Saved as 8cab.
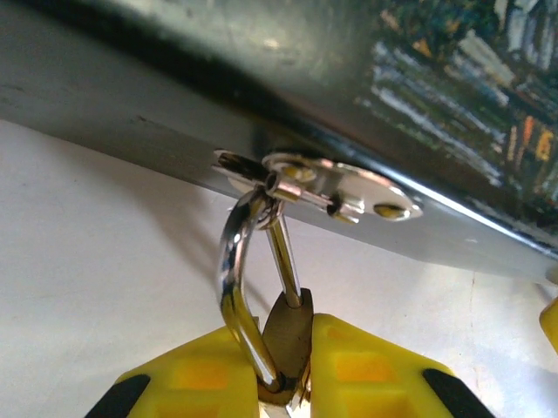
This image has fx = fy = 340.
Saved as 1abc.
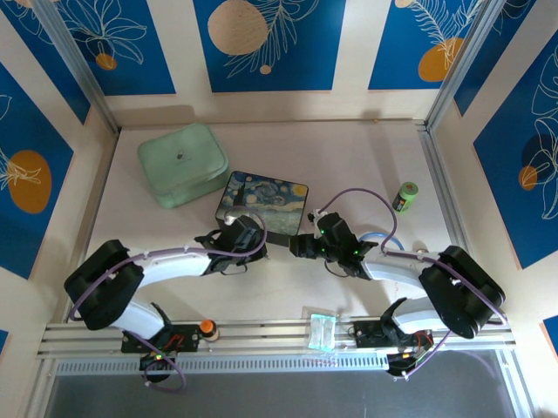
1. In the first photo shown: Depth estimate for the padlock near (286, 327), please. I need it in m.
0.089 m
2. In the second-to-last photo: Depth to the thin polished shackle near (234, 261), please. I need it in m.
0.059 m
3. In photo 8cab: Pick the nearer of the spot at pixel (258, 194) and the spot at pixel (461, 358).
the spot at pixel (258, 194)
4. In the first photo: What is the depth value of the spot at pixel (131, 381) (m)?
0.062 m
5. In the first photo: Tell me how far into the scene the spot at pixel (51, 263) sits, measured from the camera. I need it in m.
0.093 m
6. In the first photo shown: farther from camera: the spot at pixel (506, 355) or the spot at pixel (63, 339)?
the spot at pixel (506, 355)
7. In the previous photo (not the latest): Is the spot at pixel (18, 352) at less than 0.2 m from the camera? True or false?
true
